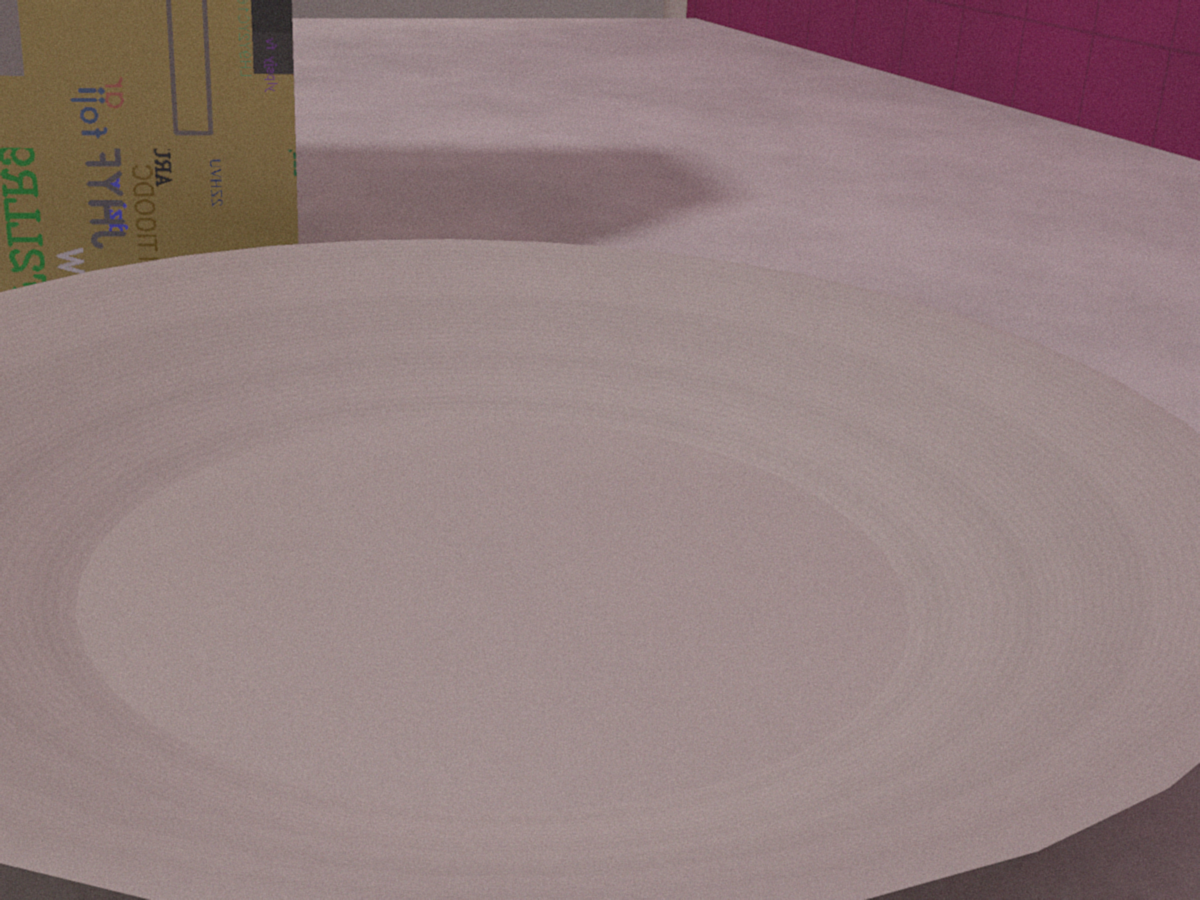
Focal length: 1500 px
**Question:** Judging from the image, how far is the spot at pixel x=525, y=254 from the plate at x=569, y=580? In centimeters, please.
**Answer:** 9.5

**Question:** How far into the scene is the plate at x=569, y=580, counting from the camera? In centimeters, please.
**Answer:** 19.8

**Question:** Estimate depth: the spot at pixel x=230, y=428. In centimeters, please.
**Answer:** 23.4

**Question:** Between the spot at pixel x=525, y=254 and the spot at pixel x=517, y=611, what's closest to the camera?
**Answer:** spot at pixel x=517, y=611

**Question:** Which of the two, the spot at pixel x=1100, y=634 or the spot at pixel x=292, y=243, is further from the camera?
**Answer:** spot at pixel x=292, y=243

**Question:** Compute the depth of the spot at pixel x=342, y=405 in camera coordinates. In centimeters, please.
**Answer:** 24.6

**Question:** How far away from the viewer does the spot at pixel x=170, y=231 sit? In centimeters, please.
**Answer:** 28.2

